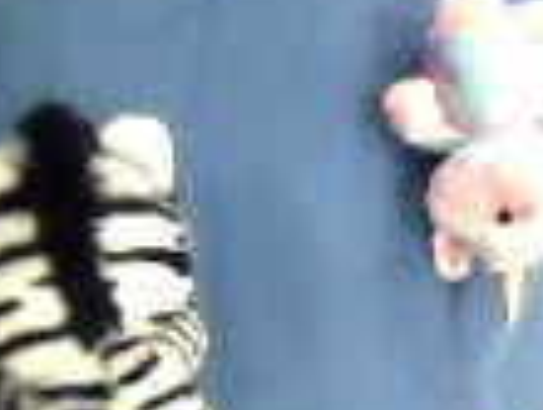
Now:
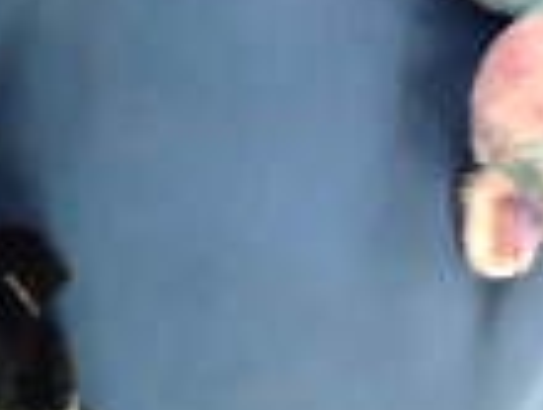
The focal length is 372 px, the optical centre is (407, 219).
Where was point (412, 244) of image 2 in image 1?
[406, 269]
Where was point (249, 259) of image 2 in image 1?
[334, 281]
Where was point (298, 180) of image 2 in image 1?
[352, 245]
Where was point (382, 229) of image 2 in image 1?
[391, 263]
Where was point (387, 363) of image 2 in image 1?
[400, 329]
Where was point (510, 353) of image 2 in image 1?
[471, 325]
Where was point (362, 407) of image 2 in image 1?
[390, 354]
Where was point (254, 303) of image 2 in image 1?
[337, 301]
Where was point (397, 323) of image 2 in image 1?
[403, 308]
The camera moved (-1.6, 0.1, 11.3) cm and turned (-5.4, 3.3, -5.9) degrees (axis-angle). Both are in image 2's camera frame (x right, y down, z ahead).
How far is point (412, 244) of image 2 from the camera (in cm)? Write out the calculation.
Same point in image 1: (406, 269)
Lens distortion: small
With the camera's turn undone = (406, 269) rotated by (5.4, -3.3, 5.9) degrees = (381, 232)
Shift in x = 381 - 412 = -31 px
Pixels from centre = 381 - 407 = -26 px
Depth = (focal length · move right - pixels from centre · move ahead) / shift = (372 · (-1.6) - (-26) · 11.3) / (-31) = (-595.2 - (-293.8)) / (-31) = -301.4 / (-31) = 9.7 cm
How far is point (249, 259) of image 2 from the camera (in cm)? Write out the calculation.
Same point in image 1: (334, 281)
Lens distortion: too large to triangulate
Depth by eye ≈ 8.1 cm
